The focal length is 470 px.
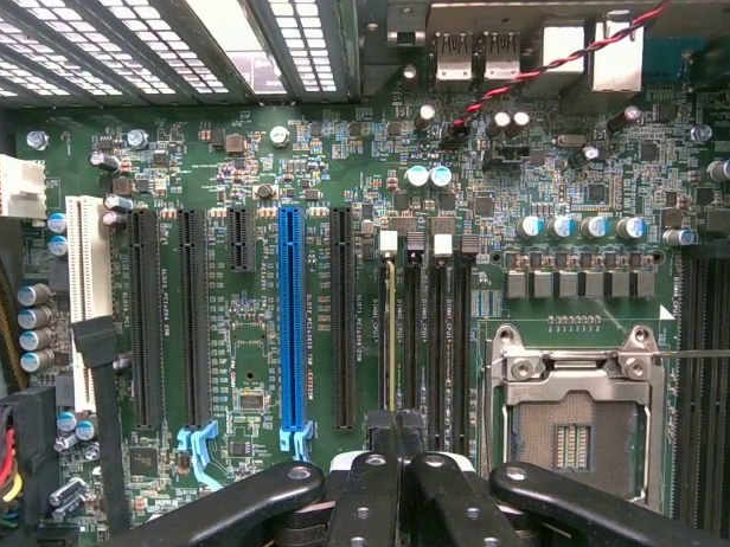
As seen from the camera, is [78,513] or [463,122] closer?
[463,122]

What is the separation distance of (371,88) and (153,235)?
10.7 centimetres

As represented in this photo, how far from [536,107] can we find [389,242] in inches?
3.33

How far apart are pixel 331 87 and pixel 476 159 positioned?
0.214ft

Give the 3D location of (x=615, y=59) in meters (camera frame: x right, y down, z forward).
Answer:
(0.087, -0.074, 0.160)

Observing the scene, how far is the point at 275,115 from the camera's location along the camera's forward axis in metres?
0.193

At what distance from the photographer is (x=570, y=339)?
19.4 centimetres

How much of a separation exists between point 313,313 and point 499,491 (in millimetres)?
116

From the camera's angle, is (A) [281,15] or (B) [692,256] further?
(B) [692,256]

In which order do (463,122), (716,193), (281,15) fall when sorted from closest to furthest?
(281,15) < (463,122) < (716,193)

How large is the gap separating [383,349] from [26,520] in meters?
0.155

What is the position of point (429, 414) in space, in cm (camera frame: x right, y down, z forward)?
(2.7, 6.0, 19.5)

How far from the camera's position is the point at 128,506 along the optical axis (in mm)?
202

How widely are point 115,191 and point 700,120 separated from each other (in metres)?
0.244

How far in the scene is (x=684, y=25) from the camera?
0.167 m

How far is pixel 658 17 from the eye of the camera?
0.531 feet

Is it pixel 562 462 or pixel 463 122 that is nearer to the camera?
pixel 463 122

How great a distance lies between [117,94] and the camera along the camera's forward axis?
17.9 cm

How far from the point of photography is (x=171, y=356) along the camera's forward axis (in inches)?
7.82

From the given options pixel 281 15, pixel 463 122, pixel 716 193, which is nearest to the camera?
pixel 281 15

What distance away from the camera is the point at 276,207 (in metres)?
0.194

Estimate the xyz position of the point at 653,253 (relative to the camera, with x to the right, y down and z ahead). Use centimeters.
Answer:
(12.0, -0.8, 19.2)

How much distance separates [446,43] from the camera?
0.173 meters
